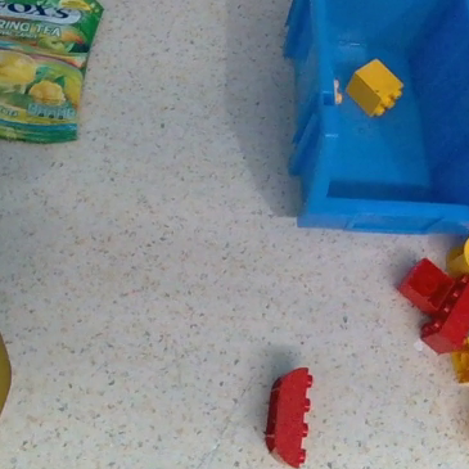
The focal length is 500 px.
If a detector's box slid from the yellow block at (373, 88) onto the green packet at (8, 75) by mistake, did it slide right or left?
left
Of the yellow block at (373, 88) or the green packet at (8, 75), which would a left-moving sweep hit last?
the green packet
